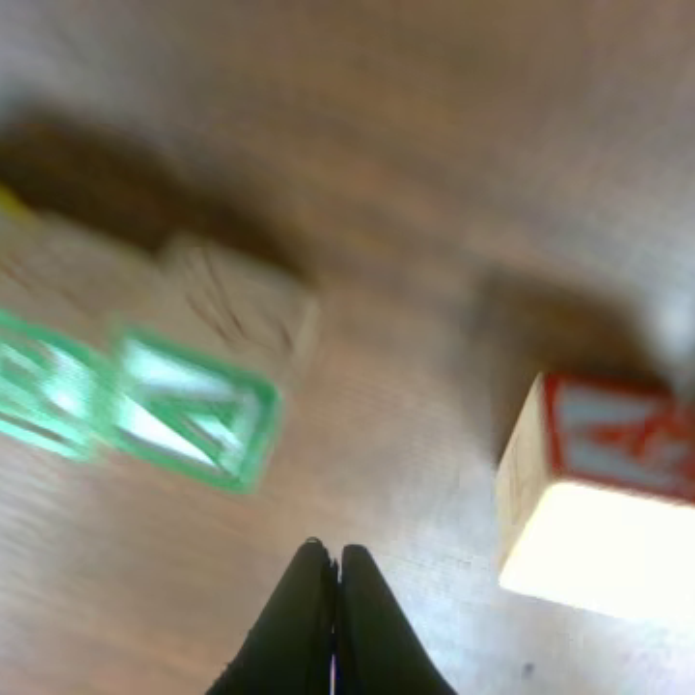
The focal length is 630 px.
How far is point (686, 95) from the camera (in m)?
0.094
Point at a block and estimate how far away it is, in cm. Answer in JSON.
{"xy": [612, 528], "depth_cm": 10.6}
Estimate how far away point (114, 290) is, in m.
0.115
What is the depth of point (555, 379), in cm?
12.5
